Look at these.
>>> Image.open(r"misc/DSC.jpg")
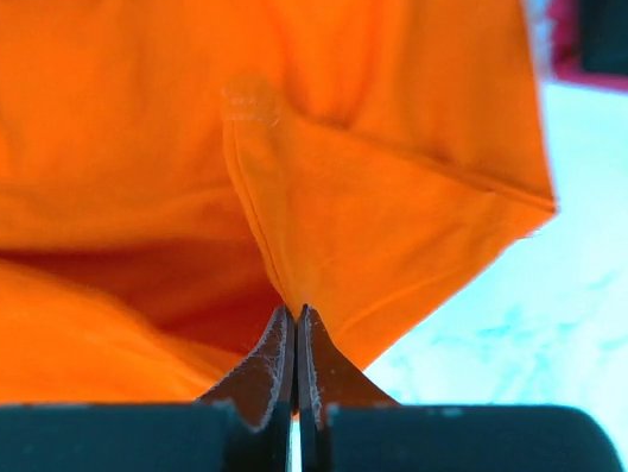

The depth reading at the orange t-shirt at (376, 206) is 8.1 inches.
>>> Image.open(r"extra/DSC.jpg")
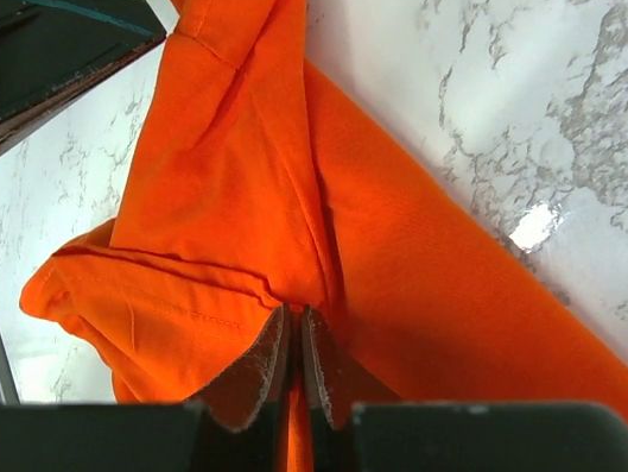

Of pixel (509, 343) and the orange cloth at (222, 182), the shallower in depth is pixel (509, 343).
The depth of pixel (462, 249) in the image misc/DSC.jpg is 8.3 inches.
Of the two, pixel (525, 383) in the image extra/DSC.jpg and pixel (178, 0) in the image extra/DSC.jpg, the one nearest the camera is pixel (525, 383) in the image extra/DSC.jpg.
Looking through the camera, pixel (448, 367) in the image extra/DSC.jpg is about 5.0 inches away.
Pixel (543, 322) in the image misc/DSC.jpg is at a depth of 9.2 inches.
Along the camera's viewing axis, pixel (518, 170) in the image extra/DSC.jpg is 5.1 inches out.
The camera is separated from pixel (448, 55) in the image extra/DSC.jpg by 5.6 inches.
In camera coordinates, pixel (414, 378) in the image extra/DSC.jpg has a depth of 5.2 inches.
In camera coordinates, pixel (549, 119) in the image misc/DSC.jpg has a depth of 8.8 inches.
